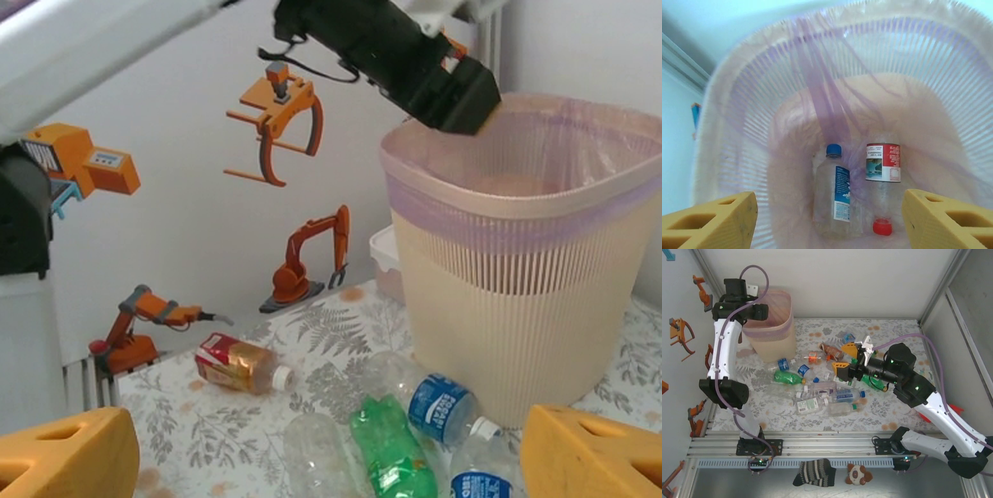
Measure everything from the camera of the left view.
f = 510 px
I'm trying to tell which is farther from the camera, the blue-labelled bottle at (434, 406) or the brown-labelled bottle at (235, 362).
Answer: That's the brown-labelled bottle.
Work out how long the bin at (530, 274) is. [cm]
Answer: About 35.1 cm, I think.
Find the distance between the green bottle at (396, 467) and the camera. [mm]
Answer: I'd estimate 484 mm.
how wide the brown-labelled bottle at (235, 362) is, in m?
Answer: 0.061 m, roughly.
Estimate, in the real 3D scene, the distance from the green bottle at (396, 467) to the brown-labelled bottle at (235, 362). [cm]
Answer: Straight line: 25.2 cm.
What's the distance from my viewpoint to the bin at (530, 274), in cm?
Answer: The depth is 43.1 cm.
